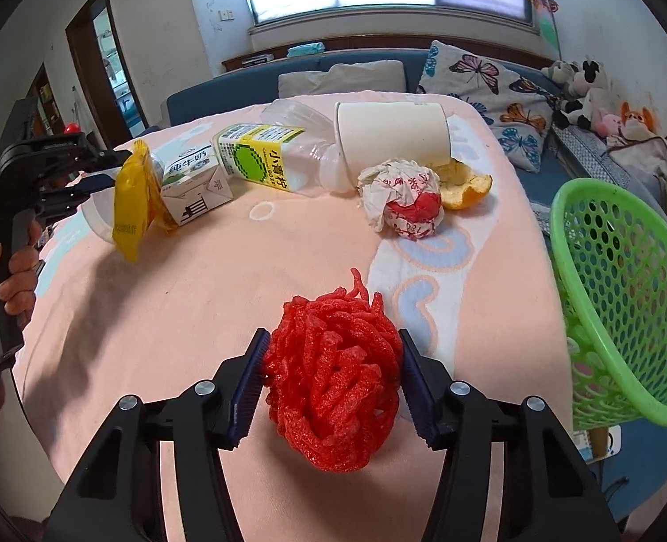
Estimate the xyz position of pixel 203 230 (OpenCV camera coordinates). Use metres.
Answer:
(-0.118, -0.037, 0.227)

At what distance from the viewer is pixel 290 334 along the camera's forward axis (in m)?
0.099

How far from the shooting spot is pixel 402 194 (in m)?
0.159

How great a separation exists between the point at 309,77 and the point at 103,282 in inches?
46.57

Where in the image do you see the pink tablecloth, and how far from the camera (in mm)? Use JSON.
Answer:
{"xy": [223, 290], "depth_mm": 177}

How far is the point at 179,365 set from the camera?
0.142 meters

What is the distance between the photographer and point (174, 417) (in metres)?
0.058

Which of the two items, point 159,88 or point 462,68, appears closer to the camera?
point 462,68

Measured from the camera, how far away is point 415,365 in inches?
3.51

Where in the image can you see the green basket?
[613,299]

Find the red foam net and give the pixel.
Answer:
(332, 378)

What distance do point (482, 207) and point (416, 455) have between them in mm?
189

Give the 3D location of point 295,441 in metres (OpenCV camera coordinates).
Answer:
(-0.013, 0.058, 0.080)

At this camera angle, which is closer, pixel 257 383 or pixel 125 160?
pixel 257 383

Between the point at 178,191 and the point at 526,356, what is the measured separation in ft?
0.958

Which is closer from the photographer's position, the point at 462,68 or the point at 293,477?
the point at 293,477

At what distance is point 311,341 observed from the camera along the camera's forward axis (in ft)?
0.309

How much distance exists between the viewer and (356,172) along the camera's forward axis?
19.3 cm

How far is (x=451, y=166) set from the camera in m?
0.203

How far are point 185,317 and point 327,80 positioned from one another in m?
1.160
